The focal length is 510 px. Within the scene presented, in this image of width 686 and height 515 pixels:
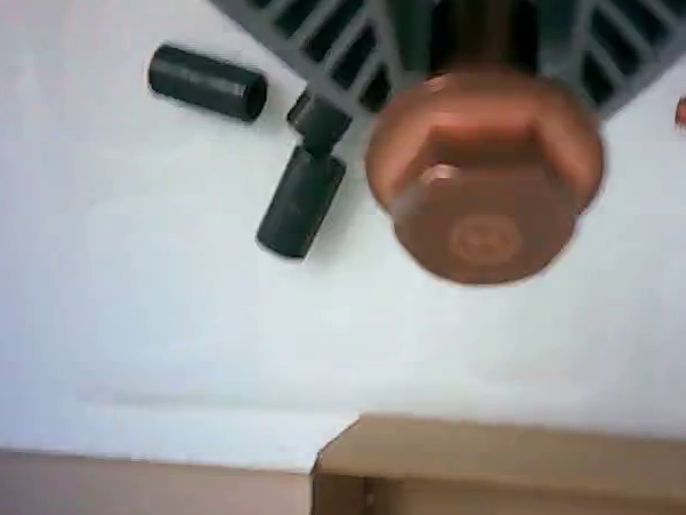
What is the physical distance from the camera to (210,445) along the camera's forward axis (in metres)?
0.304

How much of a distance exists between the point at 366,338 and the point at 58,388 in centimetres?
18.1

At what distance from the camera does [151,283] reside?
1.039ft

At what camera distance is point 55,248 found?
1.023 ft

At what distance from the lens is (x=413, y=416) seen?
0.324m

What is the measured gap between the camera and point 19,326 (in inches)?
11.84

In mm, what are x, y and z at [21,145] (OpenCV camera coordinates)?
(-198, -69, 320)

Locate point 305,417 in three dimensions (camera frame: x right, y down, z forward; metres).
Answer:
(-0.023, 0.097, 0.315)

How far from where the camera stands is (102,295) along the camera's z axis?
31.1 centimetres

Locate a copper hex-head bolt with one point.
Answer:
[483,177]

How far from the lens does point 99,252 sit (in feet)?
1.035

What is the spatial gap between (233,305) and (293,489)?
0.375 feet

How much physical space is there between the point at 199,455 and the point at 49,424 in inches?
3.32

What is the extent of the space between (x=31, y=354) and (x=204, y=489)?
0.412ft

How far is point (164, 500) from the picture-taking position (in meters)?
0.294
